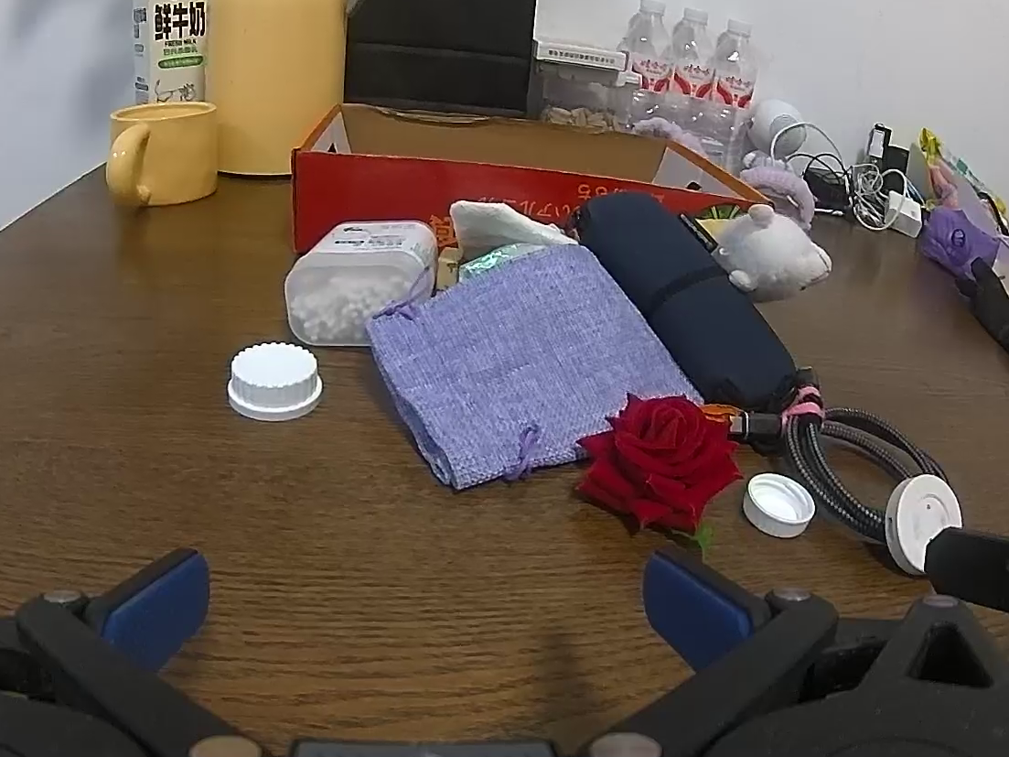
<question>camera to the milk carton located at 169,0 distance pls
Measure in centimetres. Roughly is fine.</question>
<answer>Maybe 59 cm.</answer>
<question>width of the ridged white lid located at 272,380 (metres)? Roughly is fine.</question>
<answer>It measures about 0.04 m.</answer>
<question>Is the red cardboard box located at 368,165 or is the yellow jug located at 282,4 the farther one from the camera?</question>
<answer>The yellow jug is the farther one.</answer>
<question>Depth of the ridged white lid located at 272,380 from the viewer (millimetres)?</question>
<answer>The camera is 275 mm from the ridged white lid located at 272,380.</answer>
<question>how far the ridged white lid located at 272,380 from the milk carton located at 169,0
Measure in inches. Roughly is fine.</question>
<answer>It's about 22 in.</answer>
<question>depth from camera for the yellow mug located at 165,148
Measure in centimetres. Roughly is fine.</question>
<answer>Depth: 50 cm.</answer>
